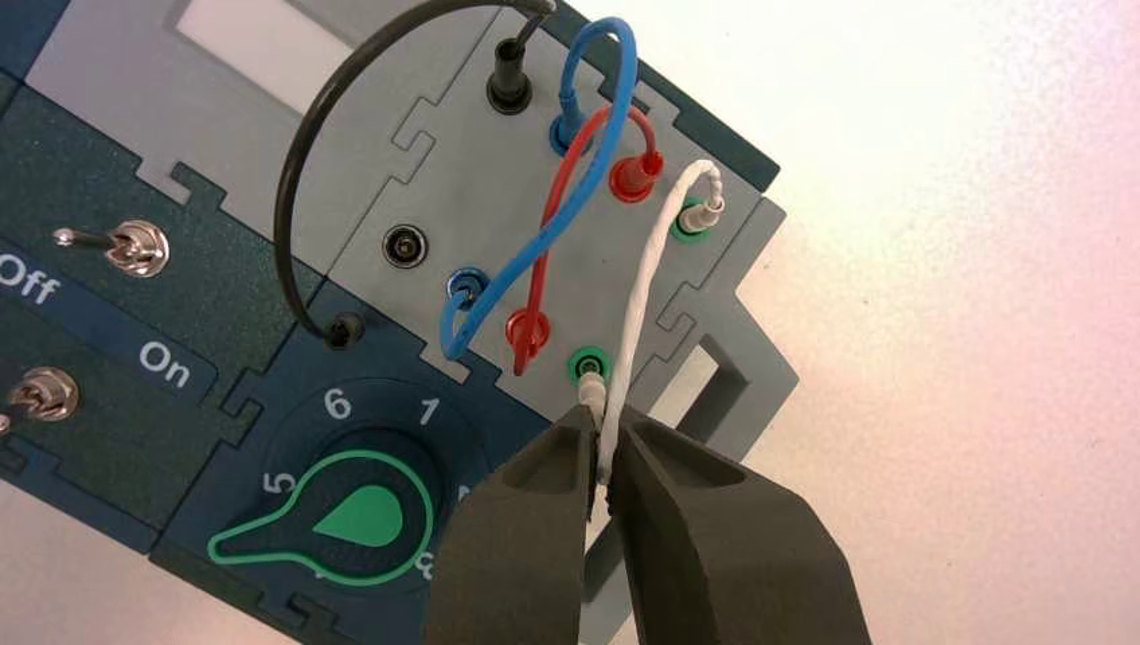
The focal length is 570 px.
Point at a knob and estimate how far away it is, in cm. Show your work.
Pixel: (356, 516)
Edges: (299, 479), (380, 582)
Size in pixels = √((380 - 299)² + (582 - 479)²) = 131 px
Actual size ≈ 3.8 cm
Depth = focal length · actual size / size in pixels = 570 · 3.8 / 131 = 16.5 cm
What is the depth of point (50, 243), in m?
0.17
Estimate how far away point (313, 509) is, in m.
0.16
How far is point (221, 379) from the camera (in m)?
0.18
